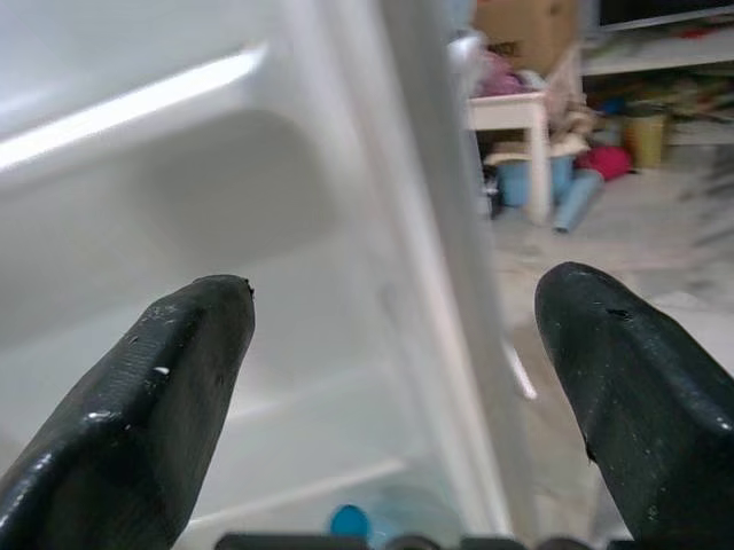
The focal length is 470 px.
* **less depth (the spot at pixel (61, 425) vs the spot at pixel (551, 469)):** The spot at pixel (61, 425).
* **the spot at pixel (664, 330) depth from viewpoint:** 7.3 centimeters.
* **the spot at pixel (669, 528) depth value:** 6.3 centimeters.
